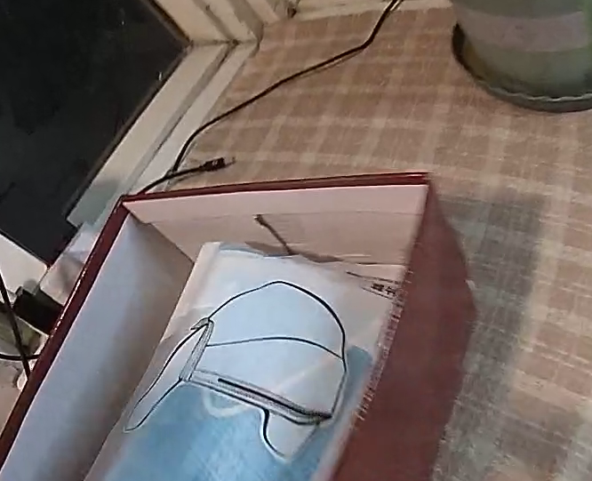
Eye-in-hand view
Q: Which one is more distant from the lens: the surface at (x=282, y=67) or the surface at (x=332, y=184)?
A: The surface at (x=282, y=67).
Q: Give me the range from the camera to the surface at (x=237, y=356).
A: Estimated at 21.1cm.
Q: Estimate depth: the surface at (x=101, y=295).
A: Close to 28.8cm.
